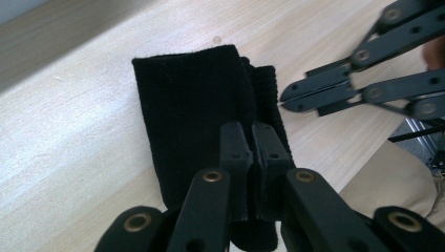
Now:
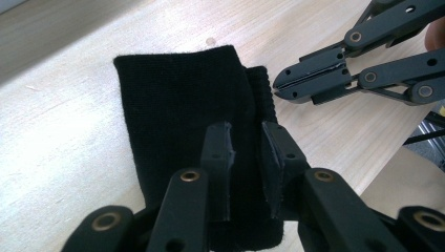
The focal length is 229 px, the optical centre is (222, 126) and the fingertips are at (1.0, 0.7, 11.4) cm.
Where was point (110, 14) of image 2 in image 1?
[127, 12]
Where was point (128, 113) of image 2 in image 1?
[146, 112]
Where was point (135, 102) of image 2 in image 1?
[153, 102]
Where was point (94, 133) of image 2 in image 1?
[113, 121]
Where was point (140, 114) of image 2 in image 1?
[156, 113]
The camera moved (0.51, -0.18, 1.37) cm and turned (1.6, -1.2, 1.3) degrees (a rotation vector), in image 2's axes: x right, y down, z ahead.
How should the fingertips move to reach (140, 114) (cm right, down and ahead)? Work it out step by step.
Same point in image 1: (156, 113)
Lens distortion: small
With the camera's turn undone = (156, 113) rotated by (-1.6, 1.2, -1.3) degrees = (161, 121)
Parallax in x = 161 - 140 = 21 px
Pixels from centre = 161 - 222 = -61 px
Depth = (focal length * move right - pixels from centre * move ahead) / parallax = (229 * 0.51 - (-61) * 1.37) / 21 = (116.79 - (-83.57)) / 21 = 200.36 / 21 = 9.5 cm
Right of the camera = (x - centre x) * depth / focal length = (140 - 222) * 9.5 / 229 = -3.4 cm
Down from the camera = (y - centre y) * depth / focal length = (114 - 126) * 9.5 / 229 = -0.5 cm
Offset = (right, down, depth) - fingertips = (-3.4, -0.5, 9.5) - (1.0, 0.7, 11.4) = (-4.4, -1.2, -1.9) cm
If I closed now, would that point be between the fingertips? maybe
